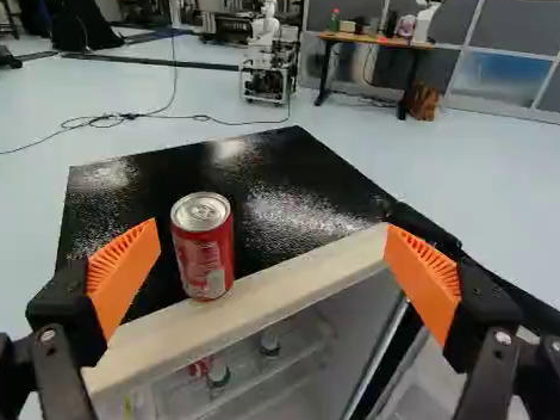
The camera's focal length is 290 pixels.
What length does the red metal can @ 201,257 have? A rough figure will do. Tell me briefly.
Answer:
About 0.11 metres, I think.
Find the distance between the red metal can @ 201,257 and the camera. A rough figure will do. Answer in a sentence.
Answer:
The red metal can @ 201,257 sits about 0.26 metres away.
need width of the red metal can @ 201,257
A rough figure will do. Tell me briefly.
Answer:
Around 0.05 metres, I'd say.
